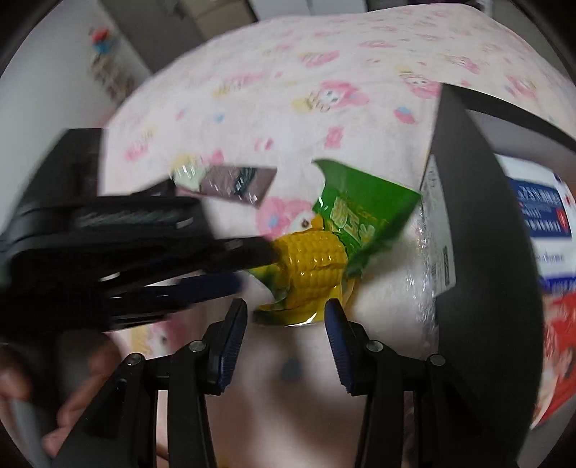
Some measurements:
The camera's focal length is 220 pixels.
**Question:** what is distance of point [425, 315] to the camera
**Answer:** Around 12.0 cm

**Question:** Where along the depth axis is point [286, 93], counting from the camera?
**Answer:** Around 25.9 cm

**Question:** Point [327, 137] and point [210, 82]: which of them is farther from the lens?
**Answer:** Point [210, 82]

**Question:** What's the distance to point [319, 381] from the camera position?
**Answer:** Around 12.4 cm

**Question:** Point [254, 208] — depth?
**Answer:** Around 19.8 cm

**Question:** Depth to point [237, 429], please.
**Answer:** Around 12.3 cm

